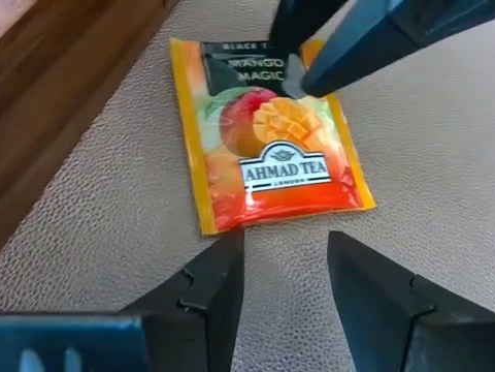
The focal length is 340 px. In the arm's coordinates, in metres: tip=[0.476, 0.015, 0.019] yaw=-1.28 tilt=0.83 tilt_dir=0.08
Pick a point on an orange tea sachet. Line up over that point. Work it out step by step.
Orange tea sachet: pixel (275, 169)
Going straight down, the gripper lands at: (290, 251)
Gap right in the image ~ -0.007 m
Gap up in the image ~ 0.027 m
Image right, in the arm's axes = (cos(yaw), sin(yaw)) = (cos(-1.28), sin(-1.28)) = (0.287, -0.958)
Image up, in the arm's axes = (-sin(yaw), cos(yaw)) = (0.958, 0.287)
Move = gap right * image right + gap up * image up = -0.007 * (0.287, -0.958) + 0.027 * (0.958, 0.287) = (0.024, 0.014) m
New position = tip + move = (0.476, 0.015) + (0.024, 0.014) = (0.500, 0.029) m
Length of the move = sqrt(0.024**2 + 0.014**2) = 0.028 m
Lined up before moving (within 0.02 m)? 0.028 >= 0.02, so no
